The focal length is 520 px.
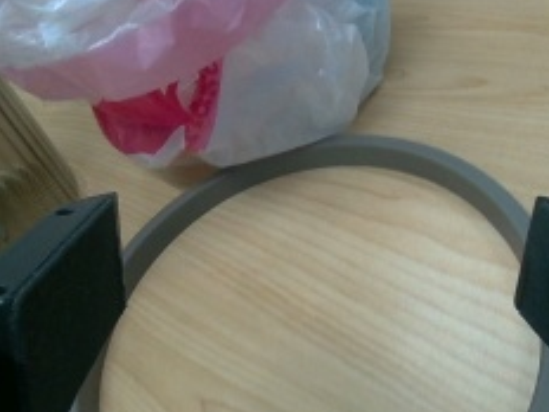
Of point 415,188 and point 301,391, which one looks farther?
point 415,188

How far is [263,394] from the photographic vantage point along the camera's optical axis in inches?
8.17

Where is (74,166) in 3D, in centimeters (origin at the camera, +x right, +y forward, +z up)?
(-15.2, 38.8, 3.0)

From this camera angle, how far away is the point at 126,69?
0.199 m

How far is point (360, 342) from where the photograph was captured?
0.208m

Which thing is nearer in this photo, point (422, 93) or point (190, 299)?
point (190, 299)

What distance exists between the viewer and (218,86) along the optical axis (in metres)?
0.237

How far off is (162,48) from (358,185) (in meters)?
0.124

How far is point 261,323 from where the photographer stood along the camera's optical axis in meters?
0.231

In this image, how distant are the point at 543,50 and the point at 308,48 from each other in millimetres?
144

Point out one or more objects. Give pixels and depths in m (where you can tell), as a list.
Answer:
- ring [431, 159]
- bag [159, 24]: 0.190 m

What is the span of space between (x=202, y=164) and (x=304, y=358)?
0.523ft

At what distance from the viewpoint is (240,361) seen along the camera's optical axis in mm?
222

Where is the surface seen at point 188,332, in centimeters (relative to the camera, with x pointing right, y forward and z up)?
(-4.1, 24.2, -6.0)

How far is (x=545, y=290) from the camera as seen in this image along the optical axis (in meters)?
0.093

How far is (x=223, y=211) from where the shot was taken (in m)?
0.293

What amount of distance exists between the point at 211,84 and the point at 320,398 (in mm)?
143

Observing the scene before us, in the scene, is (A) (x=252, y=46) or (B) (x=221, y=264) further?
(B) (x=221, y=264)
